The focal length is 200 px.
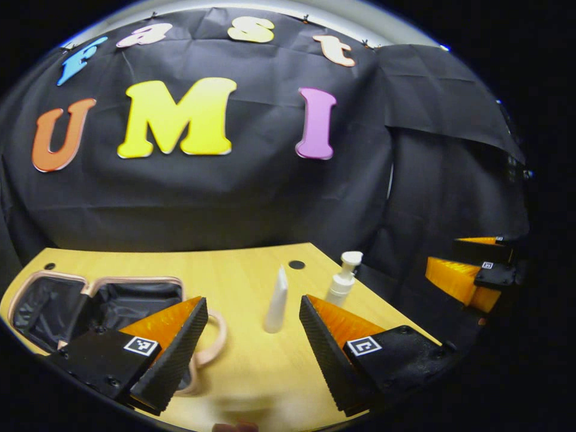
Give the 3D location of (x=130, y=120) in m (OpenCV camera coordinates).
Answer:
(-0.433, -0.322, 0.334)

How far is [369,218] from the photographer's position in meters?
0.82

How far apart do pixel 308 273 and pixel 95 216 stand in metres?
0.70

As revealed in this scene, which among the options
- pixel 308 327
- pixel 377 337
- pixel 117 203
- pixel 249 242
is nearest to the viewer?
pixel 377 337

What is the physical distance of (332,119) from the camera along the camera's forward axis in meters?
0.61

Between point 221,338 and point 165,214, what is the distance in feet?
1.39

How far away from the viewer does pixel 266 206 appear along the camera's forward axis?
2.027 ft

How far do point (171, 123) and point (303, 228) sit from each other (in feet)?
2.00

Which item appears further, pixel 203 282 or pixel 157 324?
pixel 203 282

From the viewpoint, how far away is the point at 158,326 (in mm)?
72

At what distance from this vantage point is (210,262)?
513 mm

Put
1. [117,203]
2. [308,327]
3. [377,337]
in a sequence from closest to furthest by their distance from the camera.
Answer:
[377,337]
[308,327]
[117,203]

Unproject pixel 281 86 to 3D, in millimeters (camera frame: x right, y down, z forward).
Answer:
(0, -494, 503)

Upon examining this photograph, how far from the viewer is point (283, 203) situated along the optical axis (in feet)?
2.11

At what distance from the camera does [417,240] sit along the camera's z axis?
2.076 ft

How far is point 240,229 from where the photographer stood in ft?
1.99

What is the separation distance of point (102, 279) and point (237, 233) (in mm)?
439

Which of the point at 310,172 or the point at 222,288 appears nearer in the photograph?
the point at 222,288

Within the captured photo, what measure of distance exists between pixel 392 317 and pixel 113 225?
33.15 inches

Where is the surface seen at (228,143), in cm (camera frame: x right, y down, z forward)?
(-16.5, -24.1, 49.7)

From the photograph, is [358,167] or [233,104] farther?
[358,167]

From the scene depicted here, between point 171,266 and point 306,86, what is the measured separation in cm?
81.2

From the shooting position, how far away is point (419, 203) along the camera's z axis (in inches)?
25.17
